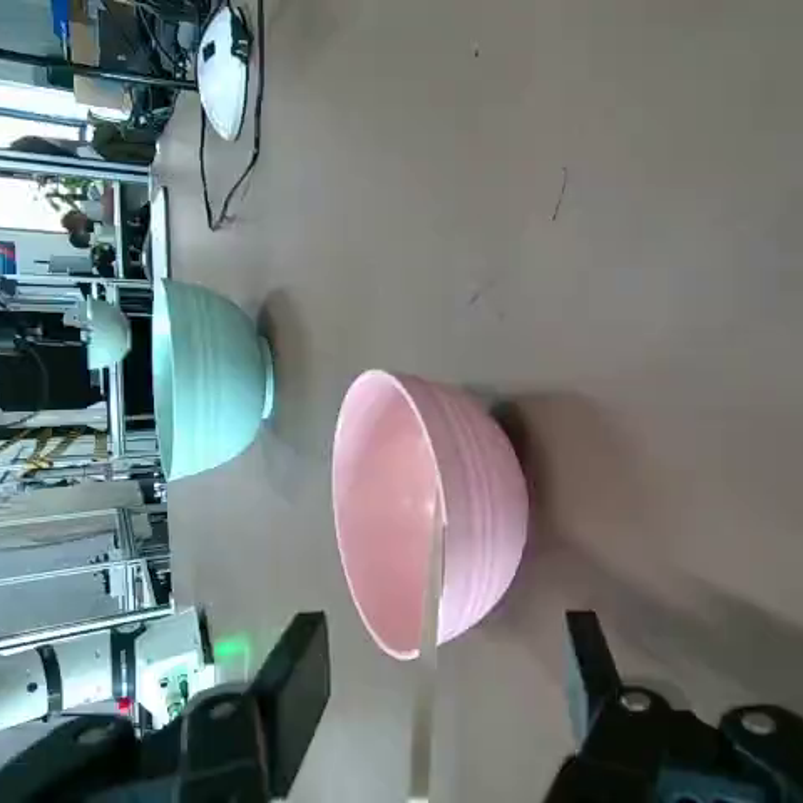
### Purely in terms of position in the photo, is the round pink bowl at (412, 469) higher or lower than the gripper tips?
In the photo, the round pink bowl at (412, 469) appears higher than the gripper tips.

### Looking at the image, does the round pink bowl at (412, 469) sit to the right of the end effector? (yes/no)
no

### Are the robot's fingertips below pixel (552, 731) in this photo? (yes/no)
No.

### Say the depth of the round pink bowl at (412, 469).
Maybe 320 millimeters.

